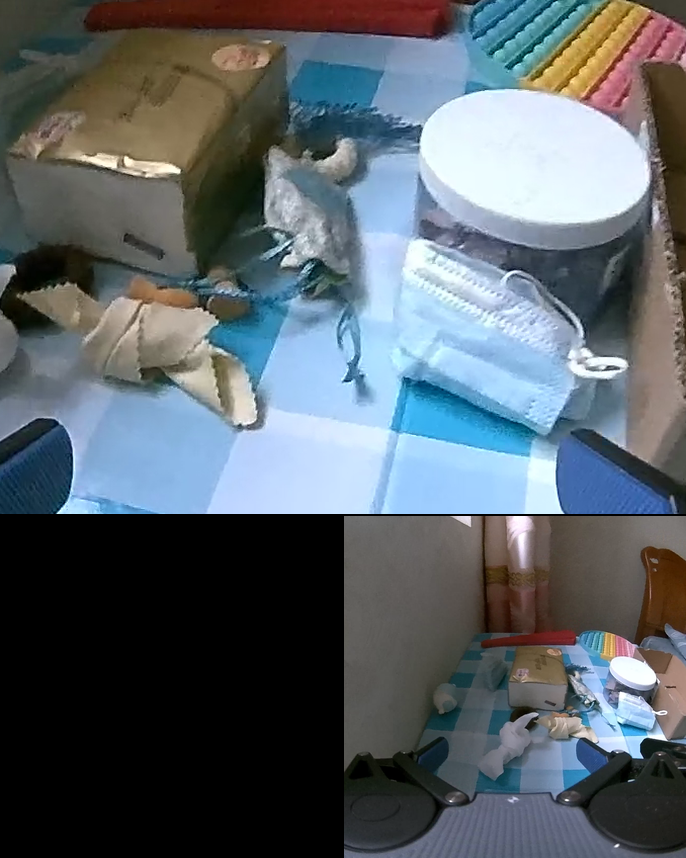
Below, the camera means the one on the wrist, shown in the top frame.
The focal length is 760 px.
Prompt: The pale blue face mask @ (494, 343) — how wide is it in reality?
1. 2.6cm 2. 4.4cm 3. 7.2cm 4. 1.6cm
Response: 3

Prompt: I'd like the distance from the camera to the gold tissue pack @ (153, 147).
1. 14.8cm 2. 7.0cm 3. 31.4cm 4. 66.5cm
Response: 3

